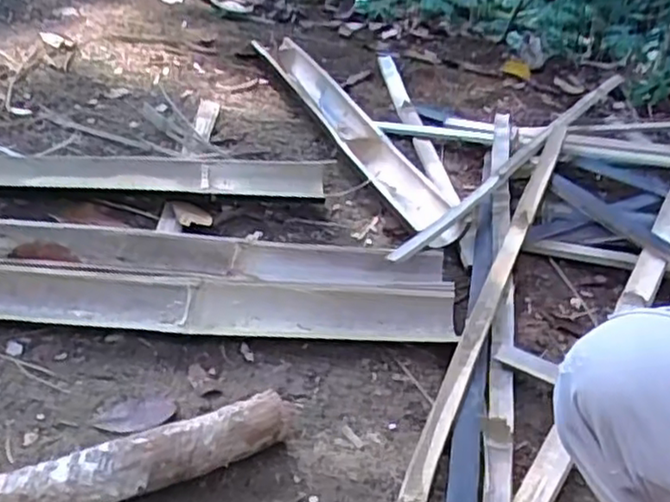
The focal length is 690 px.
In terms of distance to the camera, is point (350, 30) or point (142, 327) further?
point (350, 30)

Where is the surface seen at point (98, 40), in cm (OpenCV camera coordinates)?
(-60.0, -53.6, 177.8)

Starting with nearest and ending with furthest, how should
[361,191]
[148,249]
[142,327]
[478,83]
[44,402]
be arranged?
[44,402], [142,327], [148,249], [361,191], [478,83]

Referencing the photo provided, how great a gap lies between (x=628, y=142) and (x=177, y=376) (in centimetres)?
97.4

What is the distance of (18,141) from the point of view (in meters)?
1.331

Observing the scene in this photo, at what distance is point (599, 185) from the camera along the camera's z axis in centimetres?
130.1

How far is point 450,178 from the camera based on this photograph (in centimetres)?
130.2

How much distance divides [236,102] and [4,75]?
0.497 meters

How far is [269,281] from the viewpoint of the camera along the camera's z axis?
0.983 m

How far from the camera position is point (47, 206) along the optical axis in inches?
44.55

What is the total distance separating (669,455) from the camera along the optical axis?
0.436m

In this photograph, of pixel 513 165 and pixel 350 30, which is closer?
pixel 513 165

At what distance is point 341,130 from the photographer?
144.8cm

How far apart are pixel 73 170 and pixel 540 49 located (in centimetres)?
140.0

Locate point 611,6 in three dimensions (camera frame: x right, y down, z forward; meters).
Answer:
(0.935, -0.827, 2.297)

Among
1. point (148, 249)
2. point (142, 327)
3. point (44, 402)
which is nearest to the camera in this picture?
point (44, 402)

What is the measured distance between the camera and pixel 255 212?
117.6 cm

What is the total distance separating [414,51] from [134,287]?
1273 mm

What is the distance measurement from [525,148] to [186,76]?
0.803m

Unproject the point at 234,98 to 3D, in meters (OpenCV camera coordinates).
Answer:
(-0.226, -0.344, 1.573)

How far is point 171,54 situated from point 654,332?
4.891 feet

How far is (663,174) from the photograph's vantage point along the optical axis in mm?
1306

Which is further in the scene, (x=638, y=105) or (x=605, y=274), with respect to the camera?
(x=638, y=105)
